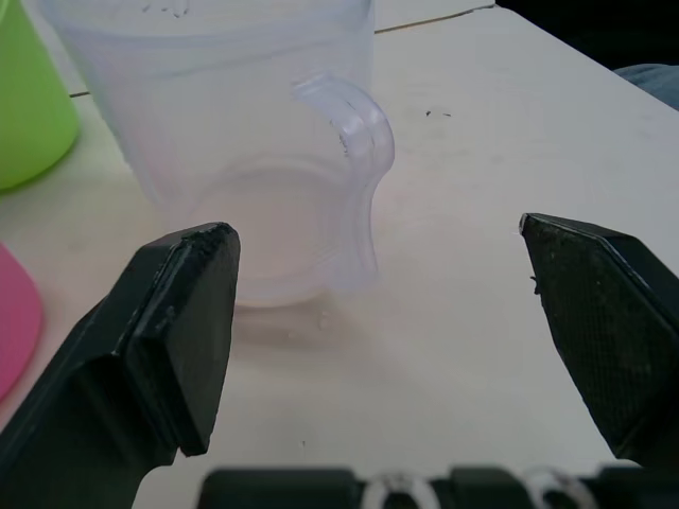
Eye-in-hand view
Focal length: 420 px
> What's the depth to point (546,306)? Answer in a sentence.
The distance between the camera and point (546,306) comes out to 88 mm.
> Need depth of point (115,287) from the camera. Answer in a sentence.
The depth at point (115,287) is 63 mm.
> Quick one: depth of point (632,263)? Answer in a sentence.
Point (632,263) appears at a camera distance of 66 mm.
